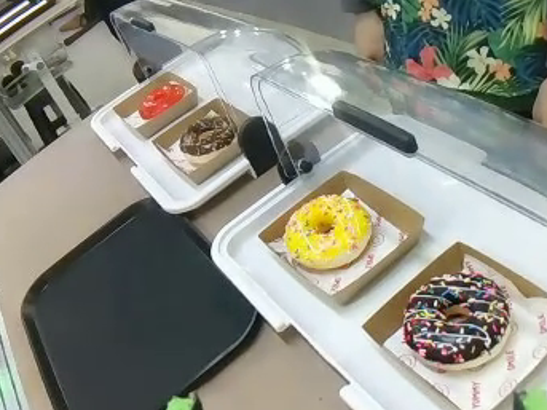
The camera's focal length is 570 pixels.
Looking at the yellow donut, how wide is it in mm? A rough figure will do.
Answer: 95 millimeters
